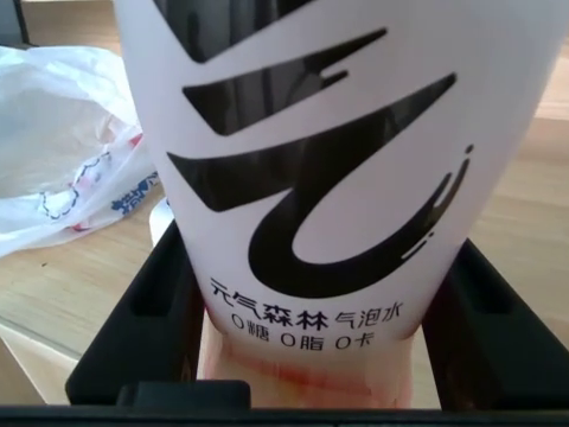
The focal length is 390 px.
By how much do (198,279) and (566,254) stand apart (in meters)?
0.31

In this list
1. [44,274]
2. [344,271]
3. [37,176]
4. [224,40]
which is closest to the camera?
[224,40]

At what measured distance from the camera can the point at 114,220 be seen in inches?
14.01

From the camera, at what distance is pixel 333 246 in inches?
2.57

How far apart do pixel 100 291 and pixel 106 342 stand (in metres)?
0.24

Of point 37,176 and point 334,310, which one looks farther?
point 37,176

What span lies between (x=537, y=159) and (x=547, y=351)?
1.355 ft

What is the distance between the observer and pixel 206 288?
8.6cm

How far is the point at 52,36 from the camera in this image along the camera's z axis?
77.6 centimetres

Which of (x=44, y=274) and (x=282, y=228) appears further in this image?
(x=44, y=274)

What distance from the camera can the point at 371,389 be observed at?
0.09 meters

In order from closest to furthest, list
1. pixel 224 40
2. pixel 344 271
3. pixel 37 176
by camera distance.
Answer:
pixel 224 40 < pixel 344 271 < pixel 37 176

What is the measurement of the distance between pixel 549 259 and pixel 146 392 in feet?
1.04

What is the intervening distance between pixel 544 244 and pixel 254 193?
1.047 ft

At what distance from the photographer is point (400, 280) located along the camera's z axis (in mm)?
73

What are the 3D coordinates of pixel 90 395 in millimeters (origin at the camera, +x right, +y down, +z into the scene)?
(-32, 30, 63)

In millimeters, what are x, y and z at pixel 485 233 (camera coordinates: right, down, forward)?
(165, 16, 319)

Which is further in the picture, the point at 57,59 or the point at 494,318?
the point at 57,59

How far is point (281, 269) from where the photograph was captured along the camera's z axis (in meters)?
0.07

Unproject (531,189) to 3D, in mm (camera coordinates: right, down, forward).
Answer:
(234, -23, 367)

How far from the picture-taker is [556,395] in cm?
6.4

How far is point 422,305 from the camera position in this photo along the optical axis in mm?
85
